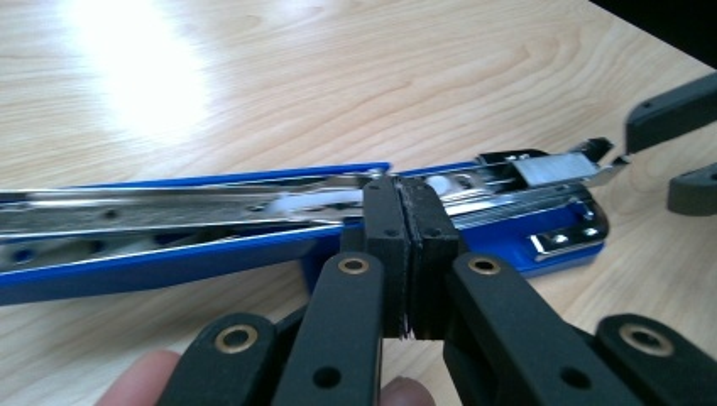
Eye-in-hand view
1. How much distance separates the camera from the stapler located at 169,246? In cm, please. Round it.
9 centimetres.
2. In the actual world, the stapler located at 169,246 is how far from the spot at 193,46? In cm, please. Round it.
15 centimetres.
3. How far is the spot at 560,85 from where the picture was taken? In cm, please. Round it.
26 centimetres.
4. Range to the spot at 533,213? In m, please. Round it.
0.14 metres.
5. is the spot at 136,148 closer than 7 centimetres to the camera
Nope.
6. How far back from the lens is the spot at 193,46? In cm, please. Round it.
20 centimetres.
